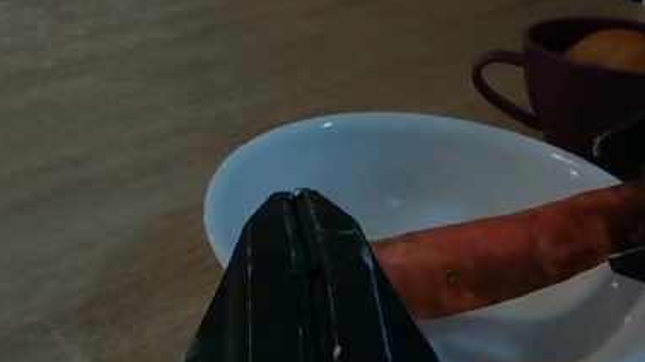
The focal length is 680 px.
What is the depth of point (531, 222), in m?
0.22
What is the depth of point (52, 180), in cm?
34.8
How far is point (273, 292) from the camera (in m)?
0.08
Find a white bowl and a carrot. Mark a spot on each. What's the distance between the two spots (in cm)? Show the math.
White bowl: pixel (521, 359), depth ≈ 23.1 cm
Carrot: pixel (456, 268), depth ≈ 21.4 cm
Difference across the image ≈ 4.4 cm
Depth difference = 23.1 - 21.4 = 1.7 cm
Straight-line distance = √(difference across the image² + depth difference²) = √(4.4² + 1.7²) = 4.7 cm
